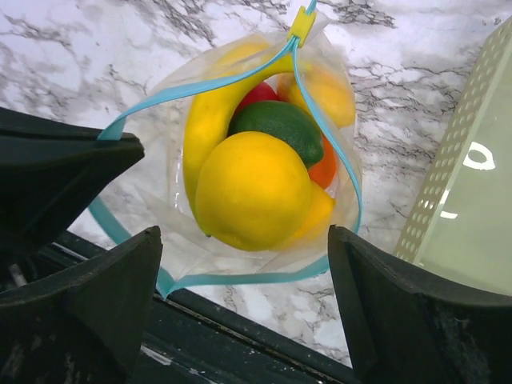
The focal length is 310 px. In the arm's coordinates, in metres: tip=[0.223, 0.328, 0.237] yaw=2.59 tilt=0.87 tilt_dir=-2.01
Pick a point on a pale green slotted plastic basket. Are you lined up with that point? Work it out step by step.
Pale green slotted plastic basket: pixel (456, 236)
Where the gripper would land, going straight down: (258, 226)
Gap right in the image ≈ 0.192 m
Gap up in the image ≈ -0.032 m
Image right, in the arm's axes = (cos(yaw), sin(yaw)) = (cos(2.59), sin(2.59)) = (-0.852, 0.524)
Image up, in the arm's axes = (-sin(yaw), cos(yaw)) = (-0.524, -0.852)
Move = gap right * image right + gap up * image up = 0.192 * (-0.852, 0.524) + (-0.032) * (-0.524, -0.852) = (-0.147, 0.128) m
Goal = tip + move = (0.223, 0.328) + (-0.147, 0.128) = (0.076, 0.456) m
Length of the move = sqrt((-0.147)^2 + 0.128^2) = 0.195 m
Lined up (within 0.02 m)? 0.195 >= 0.02, so no
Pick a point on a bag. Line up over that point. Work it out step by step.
Bag: pixel (146, 196)
Where the gripper would land, going straight down: (258, 226)
Gap right in the image ≈ -0.169 m
Gap up in the image ≈ 0.019 m
Image right, in the arm's axes = (cos(yaw), sin(yaw)) = (cos(2.59), sin(2.59)) = (-0.852, 0.524)
Image up, in the arm's axes = (-sin(yaw), cos(yaw)) = (-0.524, -0.852)
Move = gap right * image right + gap up * image up = -0.169 * (-0.852, 0.524) + 0.019 * (-0.524, -0.852) = (0.134, -0.105) m
Goal = tip + move = (0.223, 0.328) + (0.134, -0.105) = (0.357, 0.223) m
Length of the move = sqrt(0.134^2 + (-0.105)^2) = 0.170 m
Lined up already (within 0.02 m)? 0.170 >= 0.02, so no
